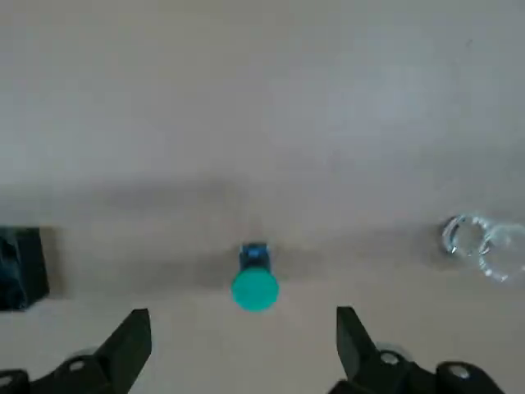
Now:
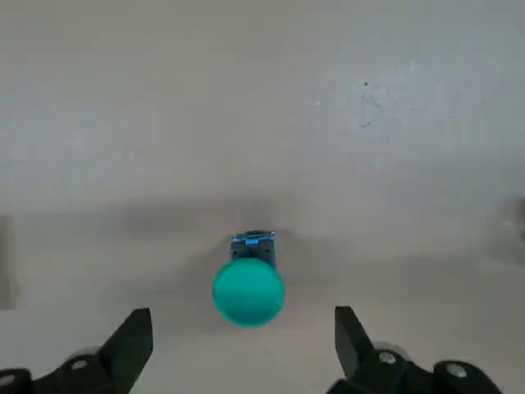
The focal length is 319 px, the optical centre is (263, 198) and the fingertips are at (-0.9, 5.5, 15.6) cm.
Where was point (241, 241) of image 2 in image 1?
[246, 252]
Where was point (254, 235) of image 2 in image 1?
[256, 248]
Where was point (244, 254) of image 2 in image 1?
[249, 262]
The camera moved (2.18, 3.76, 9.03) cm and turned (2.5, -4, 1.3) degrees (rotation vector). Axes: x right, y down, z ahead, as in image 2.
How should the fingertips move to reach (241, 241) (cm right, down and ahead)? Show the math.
Match in image 1: (246, 252)
Lens distortion: small
With the camera's turn undone = (246, 252) rotated by (-2.5, 4, -1.3) degrees = (270, 266)
Shift in x = 270 - 241 = 29 px
Pixels from centre = 270 - 263 = 7 px
Depth = (focal length × move right - pixels from centre × move ahead) / shift = (319 × 2.18 - 7 × 9.03) / 29 = (695.42 - 63.21) / 29 = 632.21 / 29 = 21.8 cm
Right of the camera = (x - centre x) × depth / focal length = (241 - 263) × 21.8 / 319 = -1.5 cm
Down from the camera = (y - centre y) × depth / focal length = (241 - 198) × 21.8 / 319 = 2.9 cm
From the fingertips = (right, down, depth) - fingertips = (-1.5, 2.9, 21.8) - (-0.9, 5.5, 15.6) = (-0.6, -2.6, 6.2) cm
Would closing now pinch that exact spot? no
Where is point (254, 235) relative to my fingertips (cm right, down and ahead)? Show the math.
Match in image 1: (256, 248)
Lens distortion: small
With the camera's turn undone = (256, 248) rotated by (-2.5, 4, -1.3) degrees = (280, 262)
Shift in y = 262 - 235 = 27 px
Pixels from centre = 262 - 198 = 64 px
Depth = (focal length × move down - pixels from centre × move ahead) / shift = (319 × 3.76 - 64 × 9.03) / 27 = (1199.44 - 577.92) / 27 = 621.52 / 27 = 23.0 cm
Right of the camera = (x - centre x) × depth / focal length = (254 - 263) × 23.0 / 319 = -0.6 cm
Down from the camera = (y - centre y) × depth / focal length = (235 - 198) × 23.0 / 319 = 2.7 cm
From the fingertips = (right, down, depth) - fingertips = (-0.6, 2.7, 23.0) - (-0.9, 5.5, 15.6) = (0.3, -2.8, 7.4) cm
Would closing now pinch that exact spot? no
